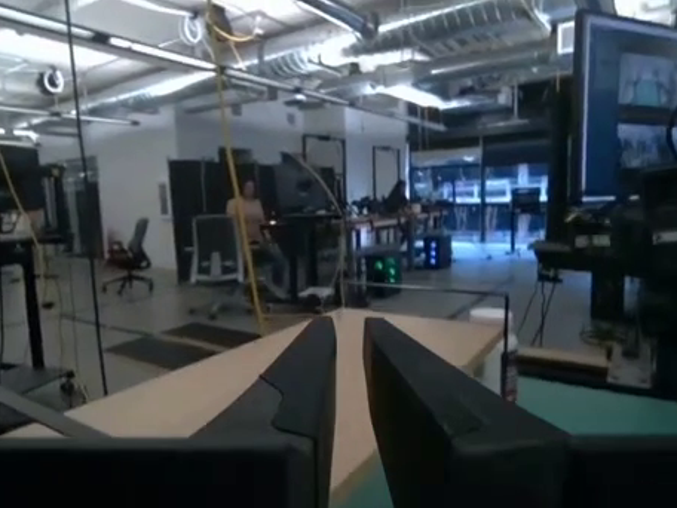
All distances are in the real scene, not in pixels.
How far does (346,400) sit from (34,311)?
3.00 metres

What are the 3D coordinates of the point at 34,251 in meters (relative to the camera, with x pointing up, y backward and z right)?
(0.012, -2.565, -1.700)

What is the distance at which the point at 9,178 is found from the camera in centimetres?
241.1

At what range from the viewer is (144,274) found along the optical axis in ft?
16.84

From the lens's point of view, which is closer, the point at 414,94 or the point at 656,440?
the point at 656,440

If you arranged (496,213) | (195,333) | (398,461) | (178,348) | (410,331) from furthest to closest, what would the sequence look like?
(496,213) > (195,333) > (178,348) > (410,331) > (398,461)

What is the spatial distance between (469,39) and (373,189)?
185.3 cm

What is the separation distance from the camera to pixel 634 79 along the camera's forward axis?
1.19 meters

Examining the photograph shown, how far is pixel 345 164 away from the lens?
17.244 feet

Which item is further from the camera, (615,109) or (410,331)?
(615,109)

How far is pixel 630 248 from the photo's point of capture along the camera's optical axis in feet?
1.66

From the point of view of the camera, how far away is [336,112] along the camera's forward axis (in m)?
5.40

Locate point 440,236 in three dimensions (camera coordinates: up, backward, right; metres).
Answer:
(0.174, -5.028, 1.032)

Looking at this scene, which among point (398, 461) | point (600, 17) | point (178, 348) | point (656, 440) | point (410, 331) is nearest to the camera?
point (656, 440)

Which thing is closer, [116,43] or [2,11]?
[2,11]

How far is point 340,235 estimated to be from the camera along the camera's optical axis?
15.220 ft

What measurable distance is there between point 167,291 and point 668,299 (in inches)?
193.66

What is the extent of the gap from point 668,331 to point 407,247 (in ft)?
14.28

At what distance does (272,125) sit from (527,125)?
8.882 feet

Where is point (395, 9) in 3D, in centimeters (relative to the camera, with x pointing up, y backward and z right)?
(232.0, -461.3, 53.5)

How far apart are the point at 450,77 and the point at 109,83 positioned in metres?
3.67

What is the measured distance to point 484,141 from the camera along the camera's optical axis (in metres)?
5.19

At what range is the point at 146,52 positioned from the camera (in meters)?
4.55
